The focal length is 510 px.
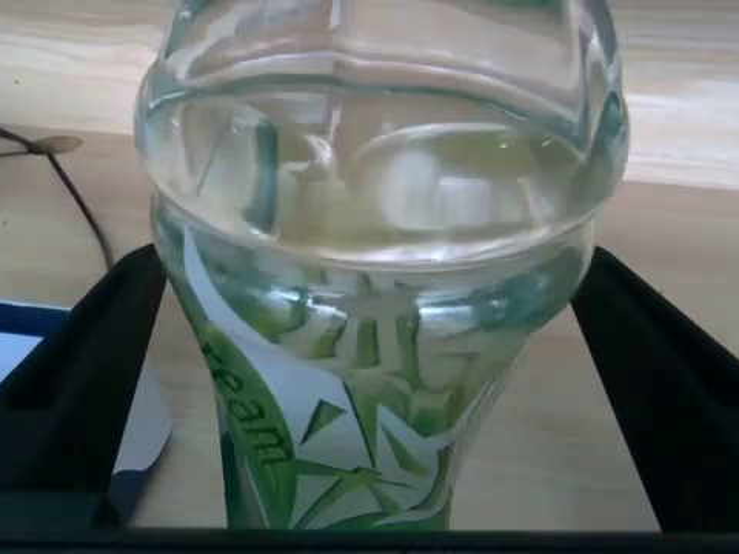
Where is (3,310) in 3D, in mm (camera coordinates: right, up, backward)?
(-132, -12, -171)

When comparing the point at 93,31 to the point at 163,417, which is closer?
the point at 163,417

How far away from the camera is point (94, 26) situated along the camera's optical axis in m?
0.429

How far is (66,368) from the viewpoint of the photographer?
0.259 feet

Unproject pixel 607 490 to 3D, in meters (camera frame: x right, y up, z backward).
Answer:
(0.099, -0.089, -0.216)

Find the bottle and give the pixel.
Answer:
(377,308)

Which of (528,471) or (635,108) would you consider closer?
(528,471)

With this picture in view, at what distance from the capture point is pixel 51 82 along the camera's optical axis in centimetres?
46.3

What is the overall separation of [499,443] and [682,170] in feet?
1.094

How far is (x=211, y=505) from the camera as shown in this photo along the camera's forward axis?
0.194 m

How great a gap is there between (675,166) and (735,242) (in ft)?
0.294

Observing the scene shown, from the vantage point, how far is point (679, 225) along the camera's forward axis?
1.283 ft

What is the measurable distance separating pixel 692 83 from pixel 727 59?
0.080 ft

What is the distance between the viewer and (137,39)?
1.415 ft

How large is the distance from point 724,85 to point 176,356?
1.423 feet

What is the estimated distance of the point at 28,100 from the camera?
47.7cm

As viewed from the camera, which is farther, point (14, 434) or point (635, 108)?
point (635, 108)

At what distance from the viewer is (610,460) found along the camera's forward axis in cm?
22.7
